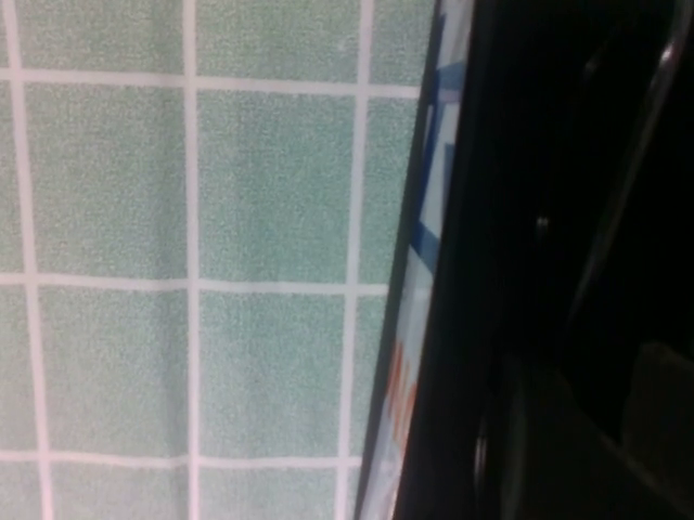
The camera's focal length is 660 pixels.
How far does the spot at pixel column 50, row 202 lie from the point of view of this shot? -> About 6.3 in.
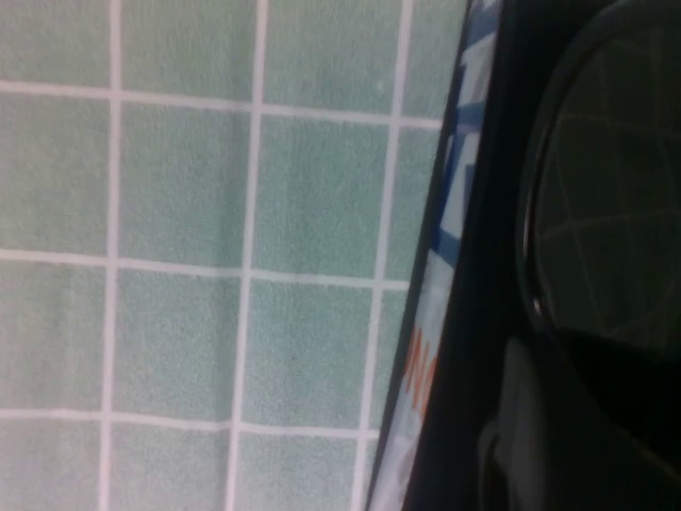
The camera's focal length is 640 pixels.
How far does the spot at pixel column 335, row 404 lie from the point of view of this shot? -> About 7.9 in.
